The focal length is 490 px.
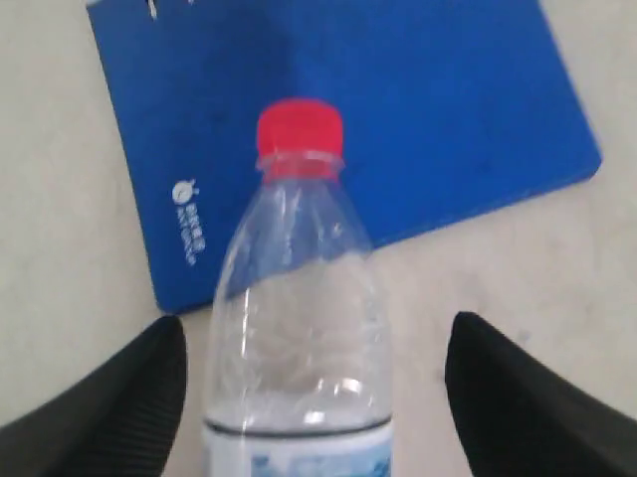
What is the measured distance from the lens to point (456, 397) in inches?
4.44

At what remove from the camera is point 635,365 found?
0.187 meters

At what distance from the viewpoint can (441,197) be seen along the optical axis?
19.8 centimetres

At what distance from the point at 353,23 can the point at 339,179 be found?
70 millimetres

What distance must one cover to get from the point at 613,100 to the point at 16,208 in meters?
0.282

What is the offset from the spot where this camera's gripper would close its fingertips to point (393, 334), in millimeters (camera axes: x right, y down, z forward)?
(32, 16, 84)

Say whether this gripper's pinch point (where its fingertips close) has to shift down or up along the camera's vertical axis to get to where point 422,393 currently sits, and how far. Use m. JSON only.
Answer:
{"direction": "down", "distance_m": 0.038}

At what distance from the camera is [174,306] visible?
0.690ft

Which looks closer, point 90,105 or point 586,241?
point 586,241

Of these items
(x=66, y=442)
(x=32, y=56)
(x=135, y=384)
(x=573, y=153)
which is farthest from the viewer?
(x=32, y=56)

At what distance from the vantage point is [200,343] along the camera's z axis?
218mm

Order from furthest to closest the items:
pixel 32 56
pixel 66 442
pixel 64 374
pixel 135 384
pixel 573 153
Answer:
pixel 32 56 → pixel 64 374 → pixel 573 153 → pixel 135 384 → pixel 66 442

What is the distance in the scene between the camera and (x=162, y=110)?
226mm

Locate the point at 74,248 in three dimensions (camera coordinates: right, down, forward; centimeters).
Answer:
(-11.7, 1.5, 23.9)

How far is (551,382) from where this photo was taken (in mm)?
86

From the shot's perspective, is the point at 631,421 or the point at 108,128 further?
the point at 108,128

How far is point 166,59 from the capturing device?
23.0 centimetres

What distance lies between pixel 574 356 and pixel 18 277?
251mm

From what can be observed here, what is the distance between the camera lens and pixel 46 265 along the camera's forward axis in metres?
0.240

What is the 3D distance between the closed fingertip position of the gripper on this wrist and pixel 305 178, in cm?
7.6

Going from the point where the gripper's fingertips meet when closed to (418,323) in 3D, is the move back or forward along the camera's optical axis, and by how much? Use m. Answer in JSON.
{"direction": "forward", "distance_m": 0.083}

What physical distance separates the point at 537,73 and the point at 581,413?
0.161m

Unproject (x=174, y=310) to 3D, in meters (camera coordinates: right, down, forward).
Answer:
(-0.061, 0.039, 0.211)

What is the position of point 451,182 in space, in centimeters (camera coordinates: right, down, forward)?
(5.4, -1.5, 19.9)

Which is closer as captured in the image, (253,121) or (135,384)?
(135,384)

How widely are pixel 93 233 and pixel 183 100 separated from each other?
7.9cm

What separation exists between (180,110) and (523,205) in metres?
0.156
